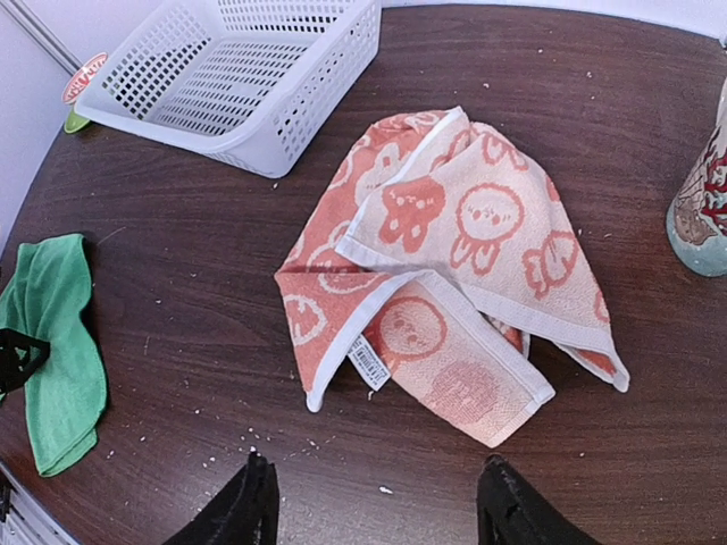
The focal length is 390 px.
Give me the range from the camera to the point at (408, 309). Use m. It's 0.261 metres away.
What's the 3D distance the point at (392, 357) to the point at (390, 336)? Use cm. Somewhere around 1.4 centimetres.
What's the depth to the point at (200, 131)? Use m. It's about 0.399 metres away.
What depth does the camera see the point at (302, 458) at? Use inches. That's 9.9 inches.
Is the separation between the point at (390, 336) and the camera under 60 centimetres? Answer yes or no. yes
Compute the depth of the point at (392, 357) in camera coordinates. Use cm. Around 24.7 centimetres.
